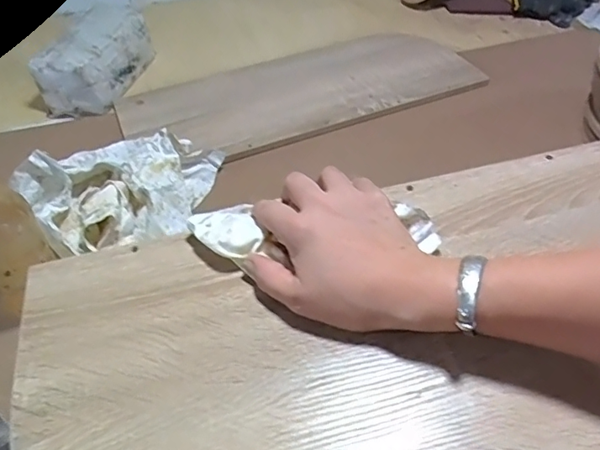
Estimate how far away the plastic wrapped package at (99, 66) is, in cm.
88.5
